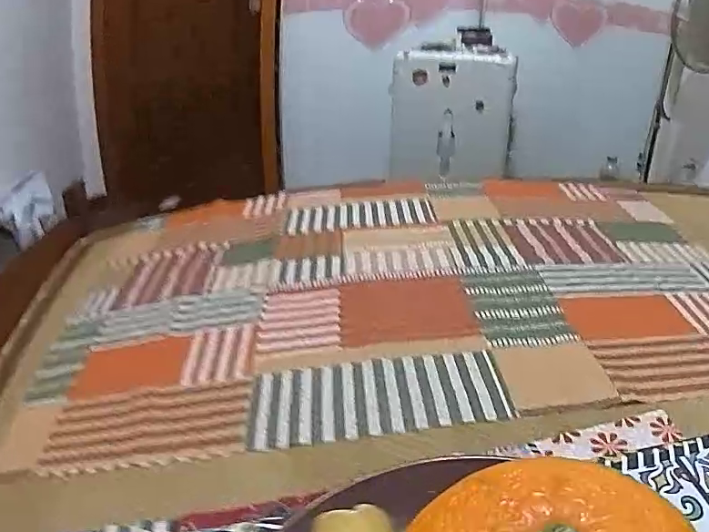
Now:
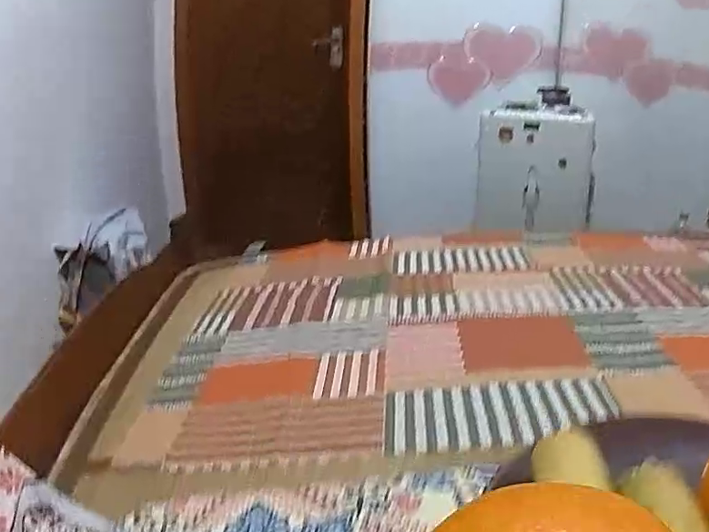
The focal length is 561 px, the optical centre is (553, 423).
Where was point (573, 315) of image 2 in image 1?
[468, 276]
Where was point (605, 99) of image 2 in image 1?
[531, 40]
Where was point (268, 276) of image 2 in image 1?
[159, 243]
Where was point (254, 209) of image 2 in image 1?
[167, 164]
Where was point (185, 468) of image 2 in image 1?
[53, 473]
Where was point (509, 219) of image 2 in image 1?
[422, 165]
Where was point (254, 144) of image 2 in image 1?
[169, 96]
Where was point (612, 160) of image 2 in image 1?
[535, 102]
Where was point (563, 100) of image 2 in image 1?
[484, 40]
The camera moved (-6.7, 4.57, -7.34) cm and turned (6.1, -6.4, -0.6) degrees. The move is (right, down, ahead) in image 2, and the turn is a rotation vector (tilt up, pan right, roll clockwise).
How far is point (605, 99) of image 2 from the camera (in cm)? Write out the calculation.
In image 1: (531, 40)
Lens distortion: too large to triangulate
Estimated depth ≈ 185.8 cm
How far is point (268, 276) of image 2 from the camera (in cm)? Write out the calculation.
In image 1: (159, 243)
Lens distortion: too large to triangulate
Estimated depth ≈ 101.5 cm
